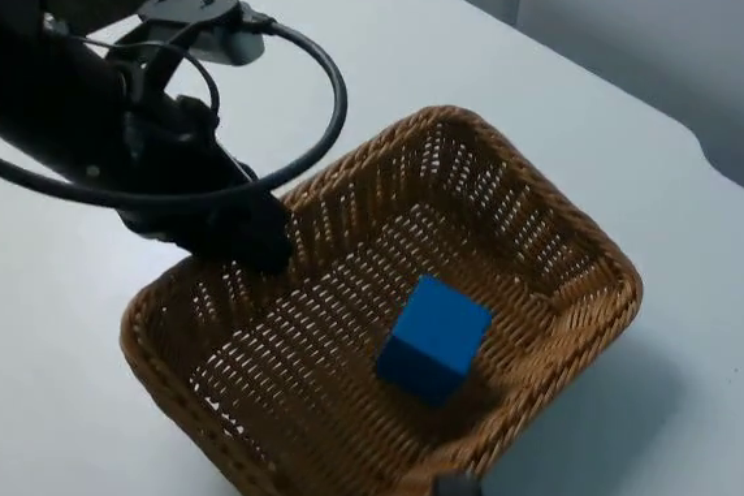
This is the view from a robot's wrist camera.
If a sorter got both items wrong, which would it have put in the 'large' bin: the blue cube at (433,343) or the basket at (256,362)? the blue cube
Which way should the basket at (256,362) slide to get farther from the centre of the photo, left or right? left
In a largest-first ranking, would it be wrong to place the basket at (256,362) ahead of the blue cube at (433,343)? no
